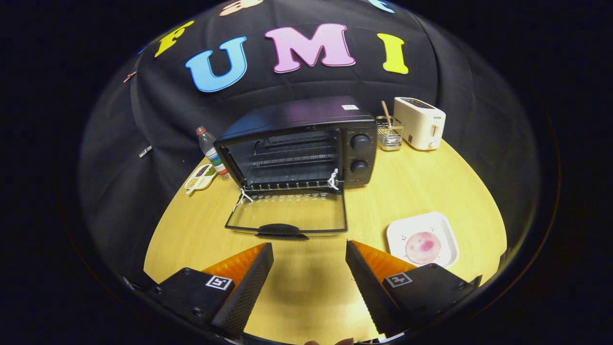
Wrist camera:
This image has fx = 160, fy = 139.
Tell me if pixel x=227, y=222 is beyond 0.2 m from the camera.
1. Yes
2. No
Answer:
1
Compared with pixel x=299, y=241, is the white toaster located at x=420, y=122 closer to the camera?
1. Yes
2. No
Answer:
2
What's the depth to pixel x=371, y=86?
1. 5.514 m
2. 1.232 m
3. 2.606 m
4. 0.582 m
Answer:
4
Of pixel x=274, y=291 and pixel x=201, y=212, which lies nearer to the camera?
1. pixel x=274, y=291
2. pixel x=201, y=212
Answer:
1
How far is pixel x=320, y=75 beyond pixel x=239, y=213 as seen from the camera?
1. 0.335 m
2. 0.181 m
3. 1.149 m
4. 0.621 m
Answer:
2
how far is it pixel x=371, y=86 to the white toaster located at x=420, y=122
1. 0.195 m
2. 0.349 m
3. 0.624 m
Answer:
2
